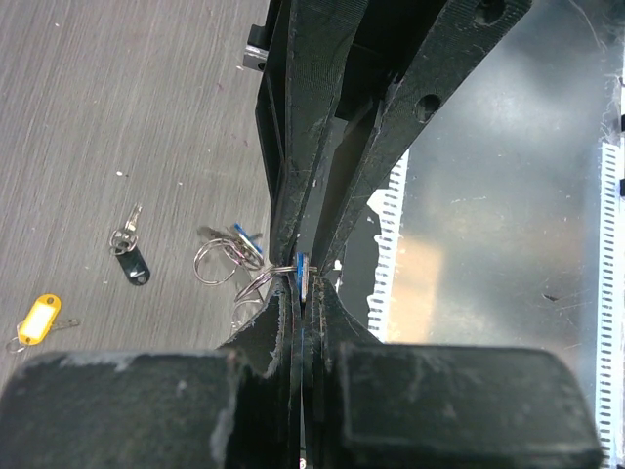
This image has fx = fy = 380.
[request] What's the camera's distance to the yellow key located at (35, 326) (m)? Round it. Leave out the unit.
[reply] 0.36
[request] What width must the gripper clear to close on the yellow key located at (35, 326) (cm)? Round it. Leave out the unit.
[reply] 2
